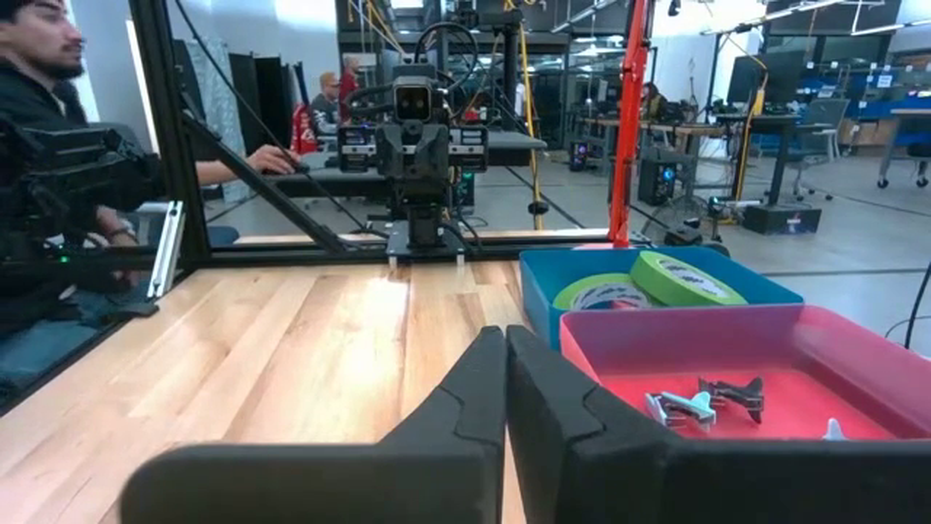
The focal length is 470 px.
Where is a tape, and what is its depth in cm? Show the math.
Position in the image: (600, 291)
Endpoints: (560, 292), (638, 290)
Size in the image = √((638 - 560)² + (292 - 290)²) = 78 px
Physical size ≈ 8.6 cm
Distance = focal length × physical size / size in the image = 470 × 8.6 / 78 = 51.8 cm
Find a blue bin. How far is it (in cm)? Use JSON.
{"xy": [554, 268], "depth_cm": 59.6}
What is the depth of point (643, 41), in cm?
60.7
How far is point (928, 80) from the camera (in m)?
5.258
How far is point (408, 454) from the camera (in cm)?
3.5
